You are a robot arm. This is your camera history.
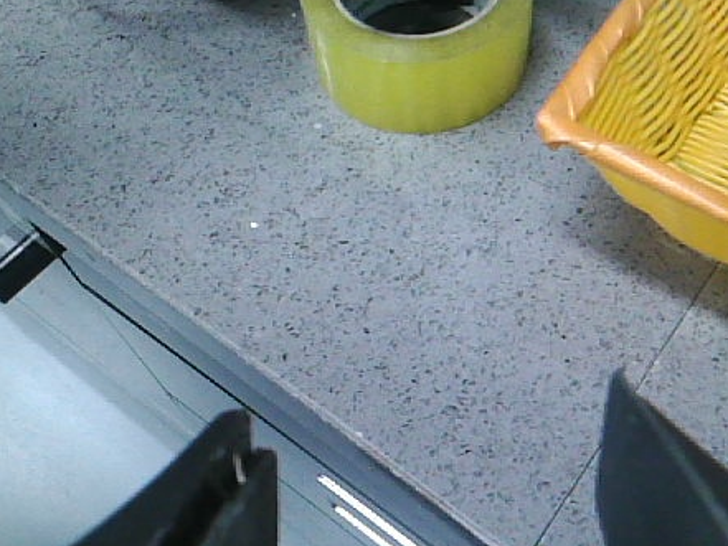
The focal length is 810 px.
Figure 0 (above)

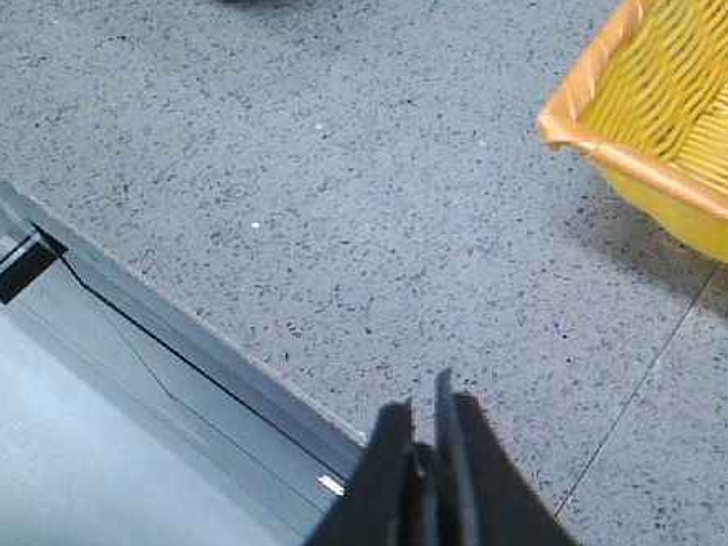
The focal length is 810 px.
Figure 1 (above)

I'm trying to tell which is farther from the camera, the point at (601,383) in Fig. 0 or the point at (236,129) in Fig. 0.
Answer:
The point at (236,129) in Fig. 0.
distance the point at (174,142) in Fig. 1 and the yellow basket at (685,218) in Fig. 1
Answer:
Around 24.2 cm.
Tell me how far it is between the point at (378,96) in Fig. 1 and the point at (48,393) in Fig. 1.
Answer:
Around 107.3 cm.
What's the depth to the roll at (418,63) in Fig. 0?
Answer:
Around 35.3 cm.
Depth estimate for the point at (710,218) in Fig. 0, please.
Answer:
Around 26.3 cm.
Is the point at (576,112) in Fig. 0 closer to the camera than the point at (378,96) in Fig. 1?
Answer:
Yep.
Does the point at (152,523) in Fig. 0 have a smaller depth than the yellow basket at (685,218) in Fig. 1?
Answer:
Yep.
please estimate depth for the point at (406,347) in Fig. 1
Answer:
Around 33.4 cm.
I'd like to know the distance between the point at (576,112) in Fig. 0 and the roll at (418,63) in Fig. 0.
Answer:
Around 9.3 cm.
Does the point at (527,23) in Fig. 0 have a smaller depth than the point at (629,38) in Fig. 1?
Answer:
Nope.
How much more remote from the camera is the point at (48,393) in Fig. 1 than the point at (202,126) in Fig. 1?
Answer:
Around 91.1 cm.
